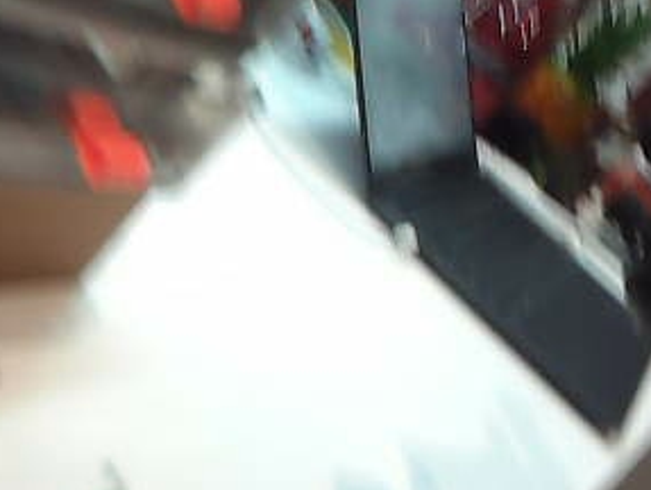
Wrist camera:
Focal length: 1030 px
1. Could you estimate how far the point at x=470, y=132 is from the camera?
About 1.018 meters.
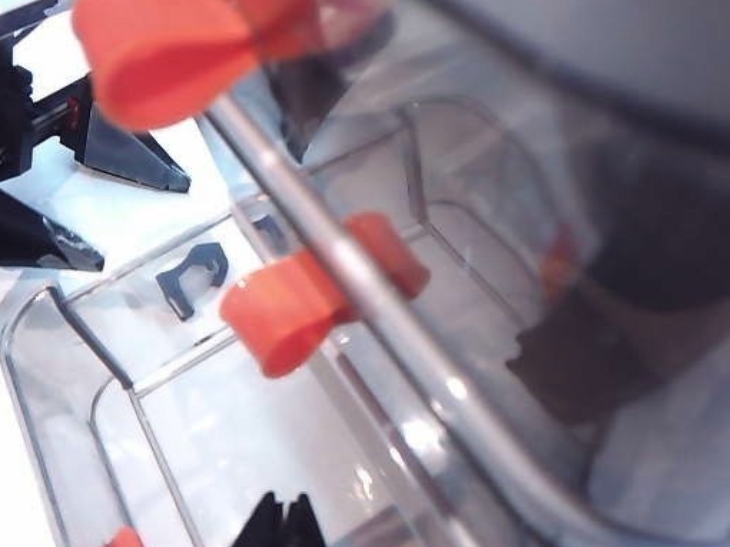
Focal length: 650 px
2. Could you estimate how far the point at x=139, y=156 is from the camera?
About 0.368 meters.
